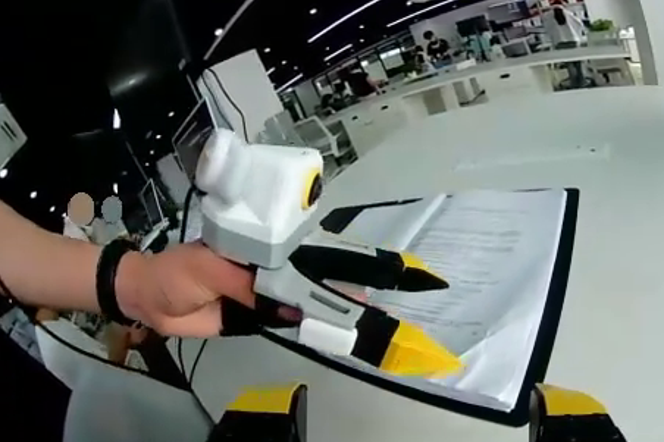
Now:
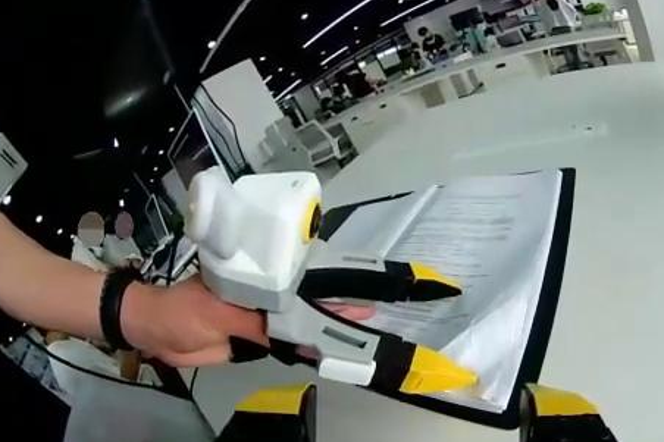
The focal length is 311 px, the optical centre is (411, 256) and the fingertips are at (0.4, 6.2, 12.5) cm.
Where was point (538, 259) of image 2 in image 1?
[543, 271]
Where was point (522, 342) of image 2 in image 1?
[528, 348]
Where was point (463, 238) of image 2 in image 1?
[472, 247]
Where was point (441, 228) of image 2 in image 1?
[450, 237]
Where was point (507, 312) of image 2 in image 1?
[515, 319]
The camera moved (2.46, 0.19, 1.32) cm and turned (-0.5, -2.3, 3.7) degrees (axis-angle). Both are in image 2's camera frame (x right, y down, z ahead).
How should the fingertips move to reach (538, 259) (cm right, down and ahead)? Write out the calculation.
In image 1: (543, 271)
Lens distortion: too large to triangulate
Depth ≈ 24.7 cm
Right of the camera ≈ 10.7 cm
Down from the camera ≈ 0.2 cm
From the fingertips = (right, down, depth) − fingertips = (10.7, 0.2, 24.7) − (0.4, 6.2, 12.5) = (10.3, -6.0, 12.2) cm
Between the fingers? no
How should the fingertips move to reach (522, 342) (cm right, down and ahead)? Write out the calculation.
In image 1: (528, 348)
Lens distortion: too large to triangulate
Depth ≈ 19.6 cm
Right of the camera ≈ 7.5 cm
Down from the camera ≈ 5.9 cm
From the fingertips = (right, down, depth) − fingertips = (7.5, 5.9, 19.6) − (0.4, 6.2, 12.5) = (7.1, -0.3, 7.1) cm
Between the fingers? no
